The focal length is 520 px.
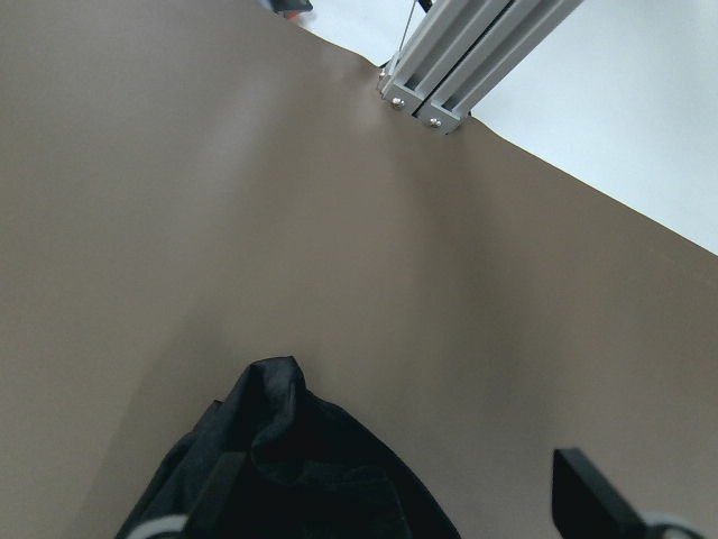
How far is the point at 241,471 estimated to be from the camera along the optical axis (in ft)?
0.411

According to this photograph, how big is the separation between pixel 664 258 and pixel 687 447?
16.2 centimetres

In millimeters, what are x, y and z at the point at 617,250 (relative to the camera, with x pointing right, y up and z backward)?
(223, 18, -450)

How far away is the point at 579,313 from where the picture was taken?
41.6 cm

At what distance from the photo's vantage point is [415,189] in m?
0.388

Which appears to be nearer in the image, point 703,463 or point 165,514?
point 165,514

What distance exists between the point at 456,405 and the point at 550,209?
0.630 ft

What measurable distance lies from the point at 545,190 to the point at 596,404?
177 mm

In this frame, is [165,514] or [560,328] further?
[560,328]

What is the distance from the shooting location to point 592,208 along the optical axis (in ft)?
1.487

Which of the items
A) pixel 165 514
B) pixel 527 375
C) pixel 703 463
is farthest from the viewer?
pixel 703 463

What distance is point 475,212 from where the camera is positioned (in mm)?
404

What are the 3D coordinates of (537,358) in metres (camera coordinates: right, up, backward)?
(0.132, -0.064, -0.387)

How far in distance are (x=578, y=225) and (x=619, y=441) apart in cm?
17.5

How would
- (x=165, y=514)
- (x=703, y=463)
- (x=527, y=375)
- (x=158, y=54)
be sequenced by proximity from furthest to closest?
(x=703, y=463) → (x=527, y=375) → (x=158, y=54) → (x=165, y=514)

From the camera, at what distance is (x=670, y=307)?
0.457 meters

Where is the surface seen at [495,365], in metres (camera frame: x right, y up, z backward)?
(0.096, -0.066, -0.370)

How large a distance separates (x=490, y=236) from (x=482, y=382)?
0.369ft

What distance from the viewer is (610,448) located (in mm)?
392

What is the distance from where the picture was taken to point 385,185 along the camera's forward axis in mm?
378

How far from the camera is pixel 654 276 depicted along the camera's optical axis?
1.507 feet

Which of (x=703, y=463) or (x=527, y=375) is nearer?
(x=527, y=375)

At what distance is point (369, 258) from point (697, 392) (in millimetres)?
316
